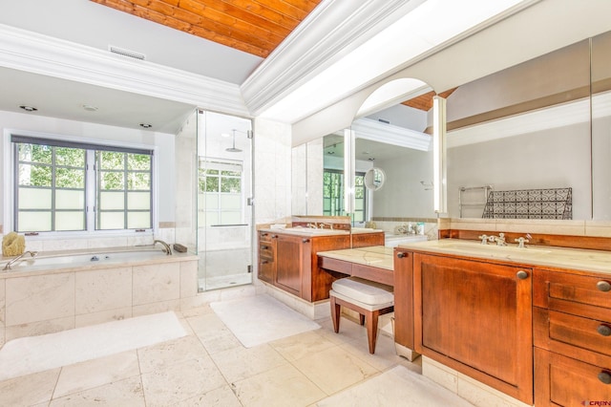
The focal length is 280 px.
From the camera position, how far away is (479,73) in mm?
1860

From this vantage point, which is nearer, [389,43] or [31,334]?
[389,43]

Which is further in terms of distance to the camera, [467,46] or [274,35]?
[274,35]

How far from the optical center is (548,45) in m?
1.57

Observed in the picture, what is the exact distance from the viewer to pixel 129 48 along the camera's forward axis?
259 centimetres

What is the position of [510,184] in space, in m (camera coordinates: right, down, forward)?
(1.30, -0.12, 1.79)

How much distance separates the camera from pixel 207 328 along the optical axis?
2678 mm

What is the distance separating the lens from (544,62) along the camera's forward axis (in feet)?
5.25

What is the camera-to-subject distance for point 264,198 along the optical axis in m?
3.74

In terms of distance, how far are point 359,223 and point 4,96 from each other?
3960 millimetres

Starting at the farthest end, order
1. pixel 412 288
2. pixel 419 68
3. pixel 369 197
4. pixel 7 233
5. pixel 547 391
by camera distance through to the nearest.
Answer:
1. pixel 7 233
2. pixel 369 197
3. pixel 419 68
4. pixel 412 288
5. pixel 547 391

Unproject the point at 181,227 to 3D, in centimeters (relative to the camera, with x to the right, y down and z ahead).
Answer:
(-175, 34, 398)

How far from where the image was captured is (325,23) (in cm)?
208

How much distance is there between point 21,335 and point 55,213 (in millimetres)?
1816

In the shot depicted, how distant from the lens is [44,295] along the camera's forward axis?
2.56 m

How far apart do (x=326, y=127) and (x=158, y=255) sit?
262 centimetres

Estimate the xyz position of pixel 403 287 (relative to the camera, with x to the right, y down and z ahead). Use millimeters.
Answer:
(658, 561, 1892)

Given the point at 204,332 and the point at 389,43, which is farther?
the point at 204,332

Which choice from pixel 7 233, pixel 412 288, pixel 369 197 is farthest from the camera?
pixel 7 233

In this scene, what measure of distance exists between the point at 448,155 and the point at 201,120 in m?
2.74

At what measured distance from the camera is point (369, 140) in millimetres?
2816

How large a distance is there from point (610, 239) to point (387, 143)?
162cm

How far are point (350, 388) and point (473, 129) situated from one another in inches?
74.8
